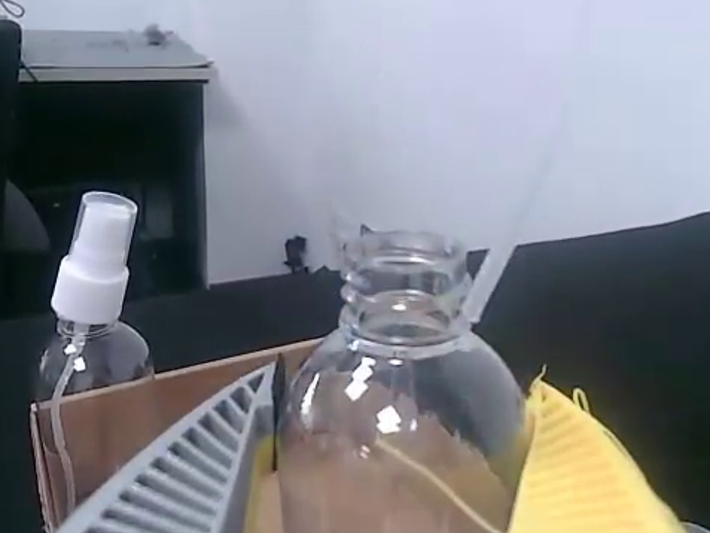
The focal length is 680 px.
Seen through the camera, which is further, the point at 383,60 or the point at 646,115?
the point at 383,60

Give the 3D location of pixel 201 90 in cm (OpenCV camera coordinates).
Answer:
(-36.3, -41.8, 161.0)

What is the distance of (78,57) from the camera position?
1.554 meters

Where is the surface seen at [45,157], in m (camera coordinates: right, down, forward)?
(-0.749, -0.265, 1.657)

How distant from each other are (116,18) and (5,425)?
1.566 m

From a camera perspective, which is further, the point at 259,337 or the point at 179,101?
the point at 179,101

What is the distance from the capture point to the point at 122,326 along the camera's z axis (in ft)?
0.839

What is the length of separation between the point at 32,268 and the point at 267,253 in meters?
1.067

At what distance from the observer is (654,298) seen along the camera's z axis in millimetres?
536

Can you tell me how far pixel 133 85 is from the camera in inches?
62.90

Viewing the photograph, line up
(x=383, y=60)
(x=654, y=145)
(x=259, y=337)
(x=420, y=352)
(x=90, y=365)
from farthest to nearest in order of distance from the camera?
(x=383, y=60)
(x=654, y=145)
(x=259, y=337)
(x=90, y=365)
(x=420, y=352)

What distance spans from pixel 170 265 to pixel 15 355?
141.1 centimetres

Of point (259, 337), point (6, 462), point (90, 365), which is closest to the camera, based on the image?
point (90, 365)

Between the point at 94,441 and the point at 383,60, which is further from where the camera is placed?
the point at 383,60

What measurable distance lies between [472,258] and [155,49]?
132.2 cm

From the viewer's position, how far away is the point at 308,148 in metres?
1.685

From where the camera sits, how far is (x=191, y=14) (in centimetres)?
161.0

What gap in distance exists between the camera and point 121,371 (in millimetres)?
252

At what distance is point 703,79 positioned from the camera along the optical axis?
0.705 metres

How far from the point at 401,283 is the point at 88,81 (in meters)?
1.635

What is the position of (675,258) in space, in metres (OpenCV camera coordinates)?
(0.290, -0.007, 0.611)

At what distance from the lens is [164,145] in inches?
66.08

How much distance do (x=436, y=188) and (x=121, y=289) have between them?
39.32 inches
